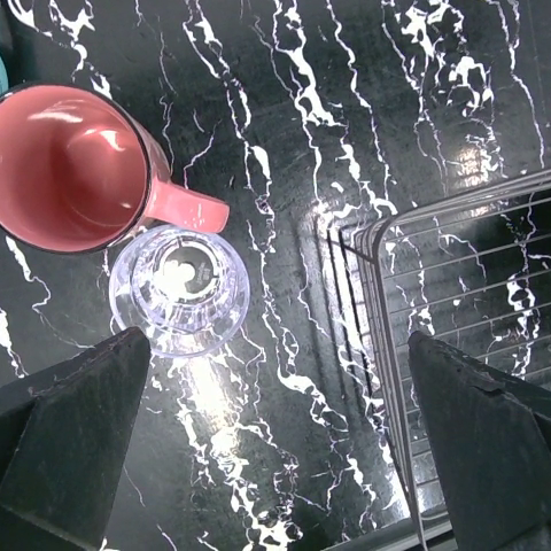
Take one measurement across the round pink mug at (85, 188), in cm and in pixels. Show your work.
Physical size ~ 8.3 cm
Edge pixels: (34, 245), (142, 127)
Apparent size = sqrt((142 - 34)**2 + (245 - 127)**2) = 160 px
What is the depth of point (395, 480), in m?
0.42
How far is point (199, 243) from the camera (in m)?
0.35
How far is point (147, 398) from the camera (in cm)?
37.2
